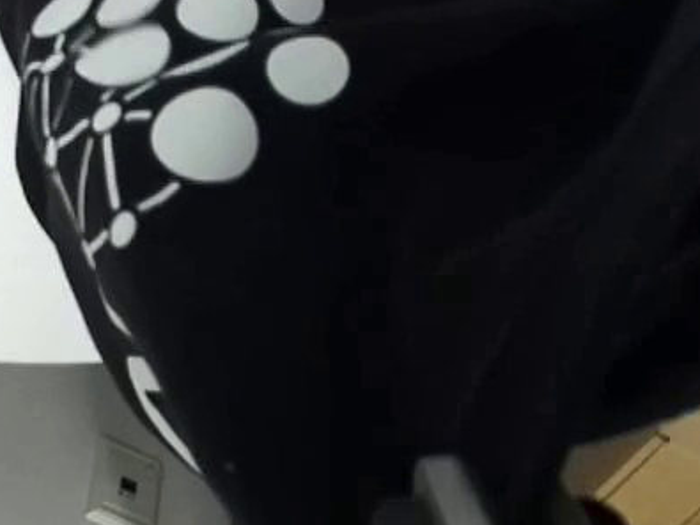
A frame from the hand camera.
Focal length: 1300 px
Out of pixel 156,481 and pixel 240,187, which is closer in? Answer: Pixel 240,187 sits closer.
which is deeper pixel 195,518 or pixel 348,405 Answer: Probably pixel 195,518.
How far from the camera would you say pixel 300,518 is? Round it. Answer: It's roughly 17 centimetres from the lens.
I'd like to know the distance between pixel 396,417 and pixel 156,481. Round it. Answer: Around 112 centimetres.
